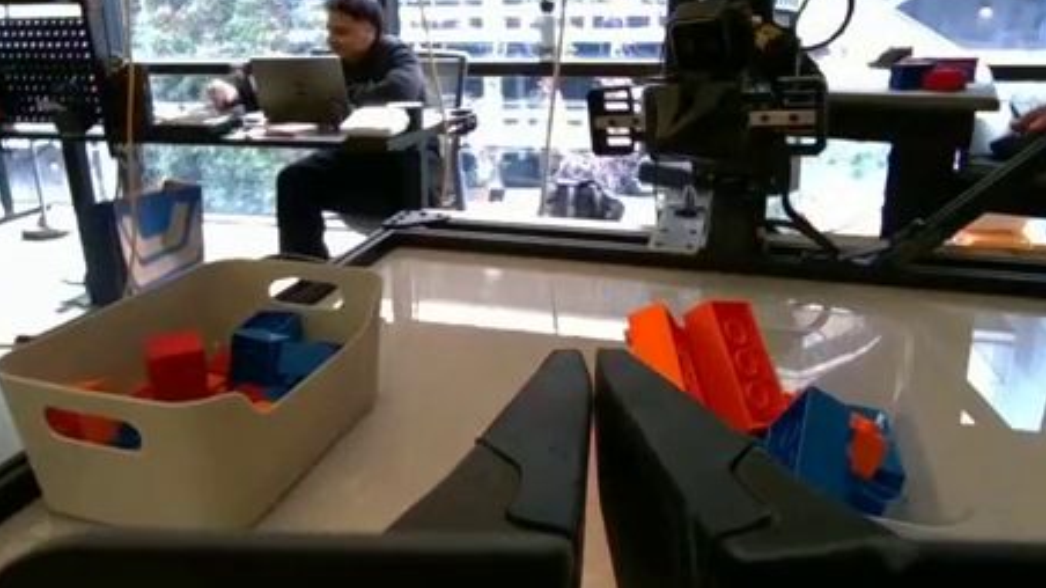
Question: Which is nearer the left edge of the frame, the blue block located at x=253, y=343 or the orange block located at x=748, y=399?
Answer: the blue block

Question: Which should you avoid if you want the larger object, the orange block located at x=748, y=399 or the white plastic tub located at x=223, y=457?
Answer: the orange block

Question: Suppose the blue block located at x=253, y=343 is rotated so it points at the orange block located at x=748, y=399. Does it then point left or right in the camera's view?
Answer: right

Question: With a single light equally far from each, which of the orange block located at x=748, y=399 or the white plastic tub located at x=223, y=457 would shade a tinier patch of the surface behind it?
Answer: the orange block

